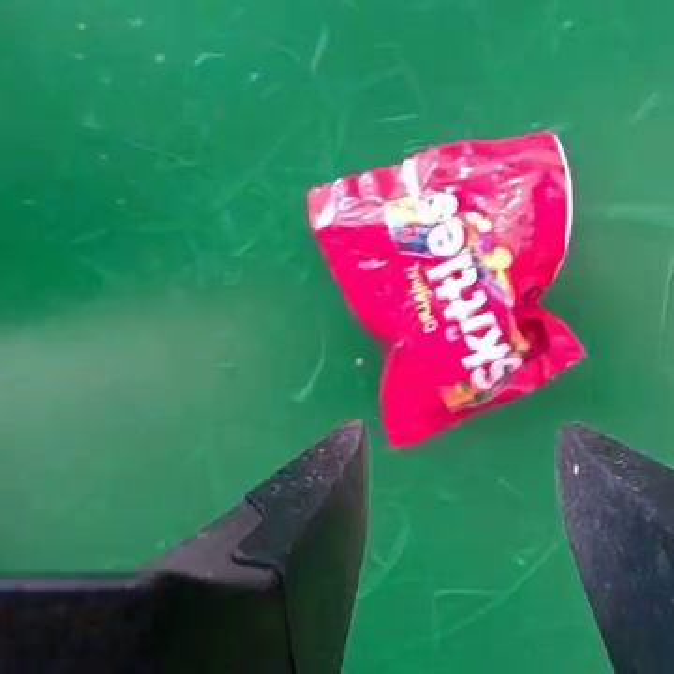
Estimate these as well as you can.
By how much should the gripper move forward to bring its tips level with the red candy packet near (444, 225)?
About 2.2 inches.
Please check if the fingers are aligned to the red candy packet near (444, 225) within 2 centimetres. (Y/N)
N.
